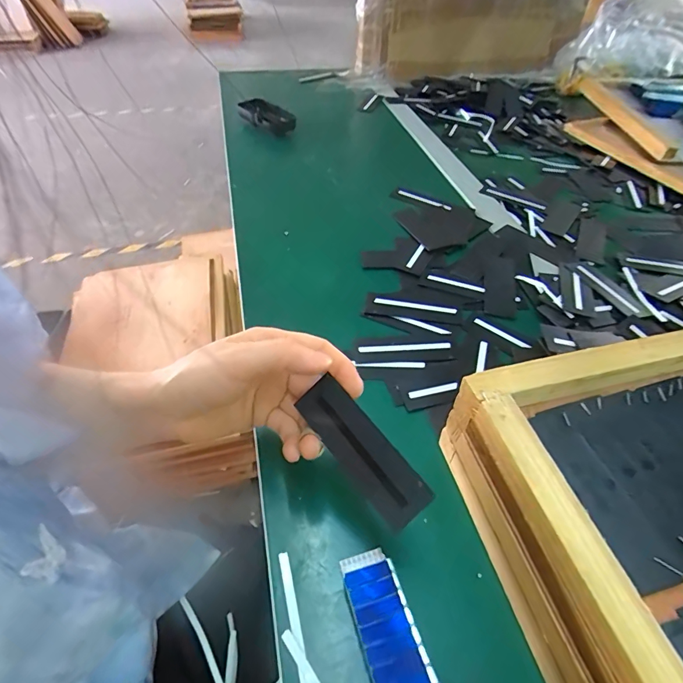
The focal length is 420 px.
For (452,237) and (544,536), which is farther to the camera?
(452,237)

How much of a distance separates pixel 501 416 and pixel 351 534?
12.4 cm

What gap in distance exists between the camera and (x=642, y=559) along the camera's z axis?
0.192 metres

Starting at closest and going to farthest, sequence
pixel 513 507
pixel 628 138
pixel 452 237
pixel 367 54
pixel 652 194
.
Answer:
pixel 513 507 < pixel 452 237 < pixel 652 194 < pixel 628 138 < pixel 367 54

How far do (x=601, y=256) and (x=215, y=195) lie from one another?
6.500 ft

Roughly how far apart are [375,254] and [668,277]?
1.049 feet

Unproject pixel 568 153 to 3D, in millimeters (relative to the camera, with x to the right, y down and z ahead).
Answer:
(384, -318, 712)

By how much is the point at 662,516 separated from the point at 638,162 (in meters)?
0.637

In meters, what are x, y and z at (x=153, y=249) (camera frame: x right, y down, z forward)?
(-0.854, -0.420, 1.918)

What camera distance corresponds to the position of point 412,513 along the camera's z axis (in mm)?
225

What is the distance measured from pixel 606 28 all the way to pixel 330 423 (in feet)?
4.441

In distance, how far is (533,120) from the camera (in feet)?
2.614

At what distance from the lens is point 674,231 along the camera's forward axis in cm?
54.8

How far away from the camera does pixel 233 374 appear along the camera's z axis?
229 mm

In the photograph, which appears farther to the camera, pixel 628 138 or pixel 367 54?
pixel 367 54

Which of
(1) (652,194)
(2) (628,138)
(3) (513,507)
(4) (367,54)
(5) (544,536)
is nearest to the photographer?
(5) (544,536)

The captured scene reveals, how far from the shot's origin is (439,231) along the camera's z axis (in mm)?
518

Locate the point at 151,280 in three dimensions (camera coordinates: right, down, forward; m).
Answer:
(-0.482, -0.154, 1.068)

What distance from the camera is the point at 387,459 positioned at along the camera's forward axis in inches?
9.28

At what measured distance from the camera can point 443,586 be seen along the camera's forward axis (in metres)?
0.255

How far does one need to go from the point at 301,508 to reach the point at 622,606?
0.177 metres

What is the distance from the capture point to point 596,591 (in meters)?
0.170

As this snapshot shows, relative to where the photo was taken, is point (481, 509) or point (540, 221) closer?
point (481, 509)
